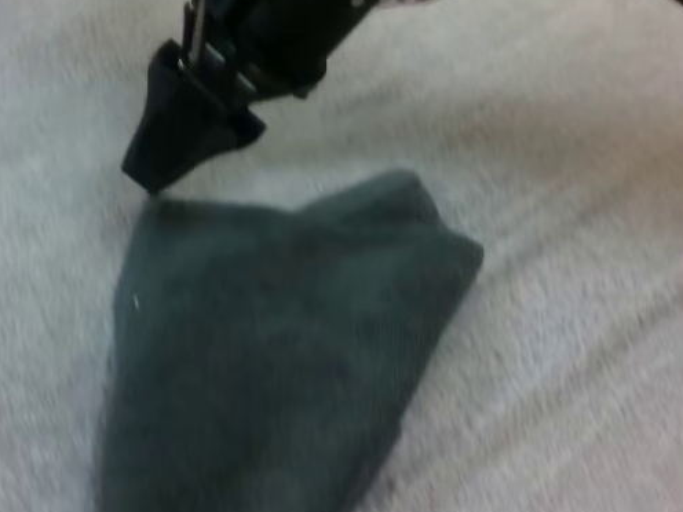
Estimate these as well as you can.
Question: The point at (383, 417) nearer to the lens than the point at (566, 251)?
Answer: Yes

Question: At what distance from the camera does the point at (270, 247) appear? (Unit: meters)
Answer: 0.38m

Question: How far does the camera sit from the point at (566, 37)? (Unit: meters)
Answer: 0.53m

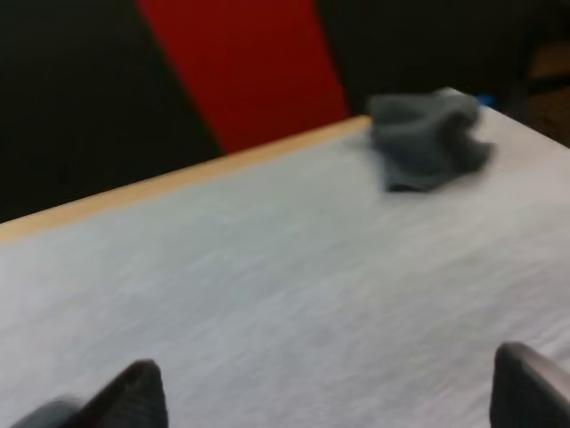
Question: The point at (22, 53) nearer to the lens than the point at (484, 352)?
Answer: No

Question: At what distance from the camera does the point at (272, 36) appear? (Unit: meters)
Answer: 0.98m

Question: How far does the camera sit from the point at (411, 390)? (Unit: meters)
Answer: 0.45m

